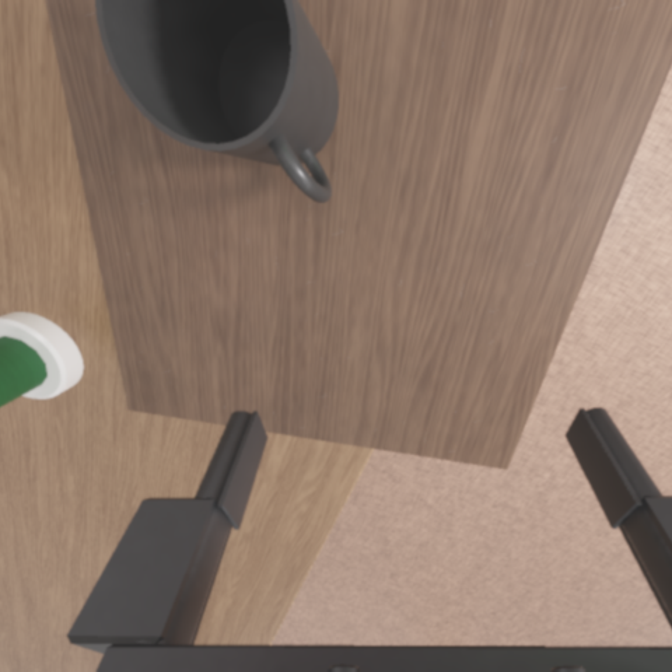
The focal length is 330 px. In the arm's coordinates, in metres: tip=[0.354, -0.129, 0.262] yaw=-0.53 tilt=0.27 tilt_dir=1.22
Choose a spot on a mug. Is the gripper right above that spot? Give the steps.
Mug: pixel (228, 79)
Going straight down, the gripper lands at: (407, 281)
Error right in the picture ≈ -0.128 m
Error up in the picture ≈ 0.149 m
Picture right, in the arm's axes = (cos(yaw), sin(yaw)) = (cos(-0.53), sin(-0.53)) = (0.863, -0.506)
Picture up, in the arm's axes = (-sin(yaw), cos(yaw)) = (0.506, 0.863)
Move = error right × picture right + error up × picture up = -0.128 × (0.863, -0.506) + 0.149 × (0.506, 0.863) = (-0.035, 0.193) m
New position = tip + move = (0.354, -0.129) + (-0.035, 0.193) = (0.319, 0.064) m
Distance to move = √((-0.035)² + 0.193²) = 0.196 m
Lined up (within 0.02 m)? 0.196 ≥ 0.02, so no
